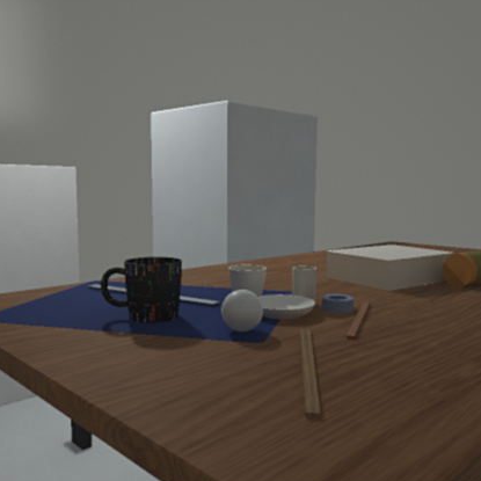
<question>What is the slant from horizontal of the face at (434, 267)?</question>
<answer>90 degrees.</answer>
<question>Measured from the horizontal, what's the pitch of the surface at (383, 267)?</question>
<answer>90 degrees.</answer>
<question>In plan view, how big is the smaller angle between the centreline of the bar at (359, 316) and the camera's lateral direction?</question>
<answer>70 degrees.</answer>
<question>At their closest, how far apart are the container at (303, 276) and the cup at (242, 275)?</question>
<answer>1.8 inches.</answer>
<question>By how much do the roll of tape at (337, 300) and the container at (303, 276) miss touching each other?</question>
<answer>0.6 inches.</answer>
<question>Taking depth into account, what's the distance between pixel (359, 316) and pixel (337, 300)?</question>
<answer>2.2 inches.</answer>
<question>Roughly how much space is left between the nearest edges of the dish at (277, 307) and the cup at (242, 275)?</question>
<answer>0.8 inches.</answer>
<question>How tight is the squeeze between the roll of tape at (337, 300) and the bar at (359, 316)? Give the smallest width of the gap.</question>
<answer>0.5 inches.</answer>
